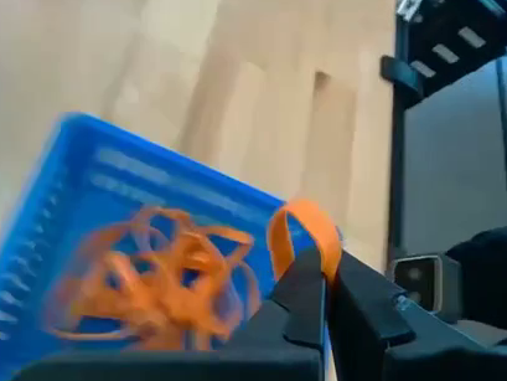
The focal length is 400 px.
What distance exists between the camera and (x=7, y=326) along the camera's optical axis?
0.556 ft

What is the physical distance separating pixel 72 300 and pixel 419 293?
221 mm

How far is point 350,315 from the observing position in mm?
73

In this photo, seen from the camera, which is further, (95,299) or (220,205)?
(220,205)

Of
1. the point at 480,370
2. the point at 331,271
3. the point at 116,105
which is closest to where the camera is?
the point at 480,370

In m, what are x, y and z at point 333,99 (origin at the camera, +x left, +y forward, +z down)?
(-0.069, 0.345, -0.078)

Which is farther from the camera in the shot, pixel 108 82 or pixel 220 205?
pixel 108 82

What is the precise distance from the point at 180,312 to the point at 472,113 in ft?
7.482

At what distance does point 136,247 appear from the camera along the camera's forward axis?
0.224m

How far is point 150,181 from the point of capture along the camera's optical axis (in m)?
0.209

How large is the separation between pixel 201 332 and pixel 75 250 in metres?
0.077

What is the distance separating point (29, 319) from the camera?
0.630 ft

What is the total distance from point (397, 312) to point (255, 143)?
0.760 feet

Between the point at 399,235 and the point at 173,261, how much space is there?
0.207m

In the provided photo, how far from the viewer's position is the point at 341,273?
0.085m

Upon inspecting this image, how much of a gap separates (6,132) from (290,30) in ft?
0.755

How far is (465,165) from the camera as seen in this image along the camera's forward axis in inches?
74.23

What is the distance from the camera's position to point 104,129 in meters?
0.180

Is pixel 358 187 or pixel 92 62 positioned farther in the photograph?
pixel 358 187

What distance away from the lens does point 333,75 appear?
0.354m

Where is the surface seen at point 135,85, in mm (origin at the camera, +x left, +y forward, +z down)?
(73, 259, -66)

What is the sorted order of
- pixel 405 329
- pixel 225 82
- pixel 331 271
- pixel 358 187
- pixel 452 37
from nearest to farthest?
pixel 405 329, pixel 331 271, pixel 225 82, pixel 358 187, pixel 452 37

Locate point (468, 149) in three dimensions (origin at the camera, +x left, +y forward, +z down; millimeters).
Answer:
(-1078, 1945, -206)
